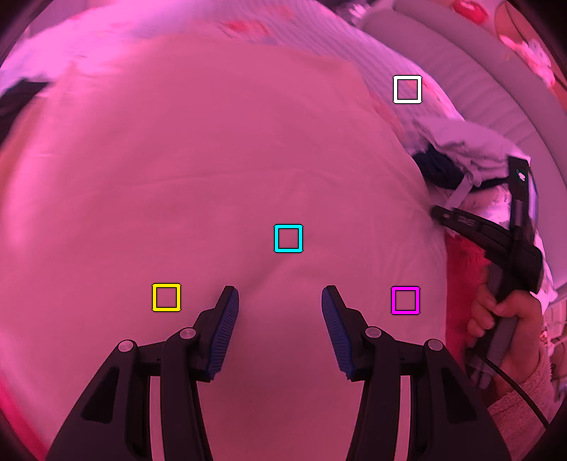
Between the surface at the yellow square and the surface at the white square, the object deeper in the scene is the surface at the white square.
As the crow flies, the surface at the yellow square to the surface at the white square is 54.0 cm.
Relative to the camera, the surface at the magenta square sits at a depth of 16.6 cm.
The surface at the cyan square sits 15.7 cm from the camera.
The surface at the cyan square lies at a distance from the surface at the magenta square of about 11.9 cm.
